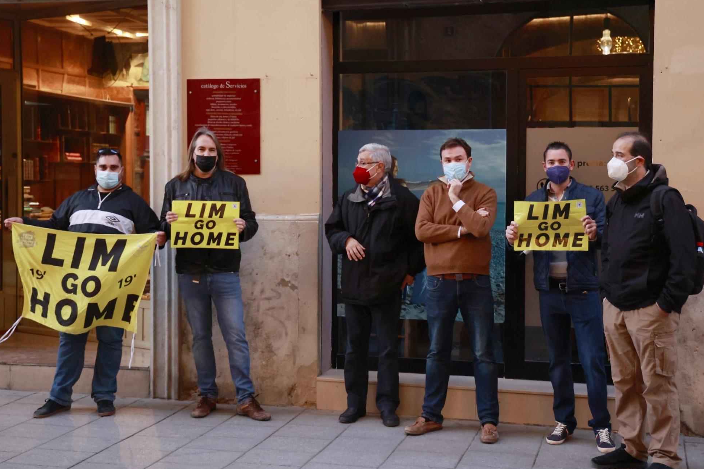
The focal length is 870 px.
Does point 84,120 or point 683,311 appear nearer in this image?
point 683,311

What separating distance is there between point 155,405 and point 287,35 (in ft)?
10.4

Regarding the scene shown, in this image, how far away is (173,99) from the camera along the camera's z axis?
7.14 m

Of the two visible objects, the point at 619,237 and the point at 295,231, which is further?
the point at 295,231

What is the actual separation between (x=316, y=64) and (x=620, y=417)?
3.51 meters

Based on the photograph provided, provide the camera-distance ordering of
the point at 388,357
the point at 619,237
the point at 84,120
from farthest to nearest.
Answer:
the point at 84,120
the point at 388,357
the point at 619,237

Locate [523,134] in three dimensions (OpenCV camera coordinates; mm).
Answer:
(1343, -785, 6827)

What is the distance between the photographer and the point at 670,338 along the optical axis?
5077 mm

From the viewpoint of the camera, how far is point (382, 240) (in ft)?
20.9

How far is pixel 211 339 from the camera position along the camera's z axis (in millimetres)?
6891

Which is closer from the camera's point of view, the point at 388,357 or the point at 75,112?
the point at 388,357

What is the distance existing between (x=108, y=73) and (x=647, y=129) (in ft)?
17.2

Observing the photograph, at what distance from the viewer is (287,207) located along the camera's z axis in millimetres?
7056

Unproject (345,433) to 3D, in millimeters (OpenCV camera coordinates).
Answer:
(-49, 1427, 6244)

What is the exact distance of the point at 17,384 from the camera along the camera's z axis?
7.55 metres

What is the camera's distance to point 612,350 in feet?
17.6

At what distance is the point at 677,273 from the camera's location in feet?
16.1

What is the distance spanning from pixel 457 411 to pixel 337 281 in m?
1.49

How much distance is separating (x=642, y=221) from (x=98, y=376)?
4.24m

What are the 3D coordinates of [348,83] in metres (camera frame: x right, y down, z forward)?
(-0.03, -1.25, 7.24)

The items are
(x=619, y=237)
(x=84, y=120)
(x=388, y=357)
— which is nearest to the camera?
(x=619, y=237)

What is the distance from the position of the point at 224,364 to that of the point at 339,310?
3.44 ft

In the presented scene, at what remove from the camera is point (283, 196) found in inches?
277
